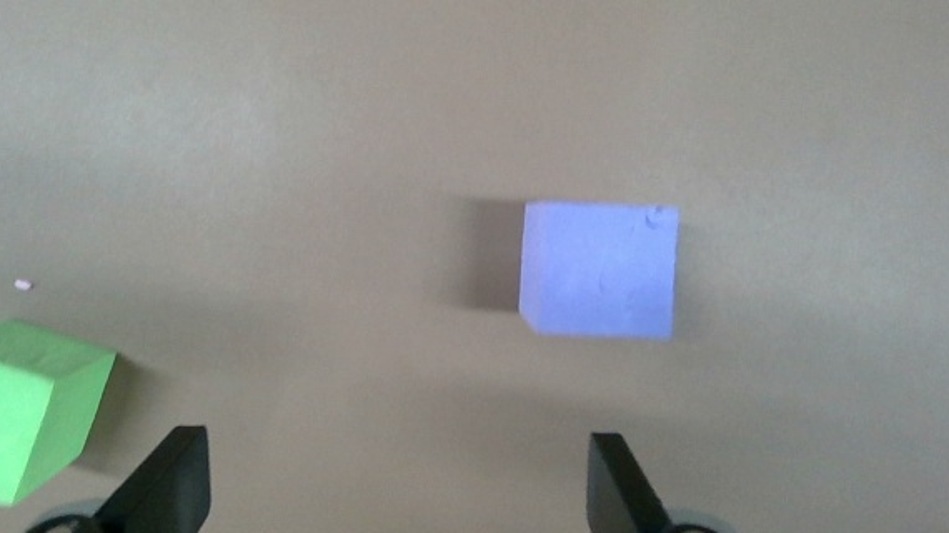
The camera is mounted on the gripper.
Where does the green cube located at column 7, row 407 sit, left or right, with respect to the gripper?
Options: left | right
left

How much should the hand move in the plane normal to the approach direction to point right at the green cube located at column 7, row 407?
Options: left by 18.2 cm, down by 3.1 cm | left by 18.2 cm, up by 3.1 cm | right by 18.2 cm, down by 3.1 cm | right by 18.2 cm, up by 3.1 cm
left by 18.2 cm, down by 3.1 cm

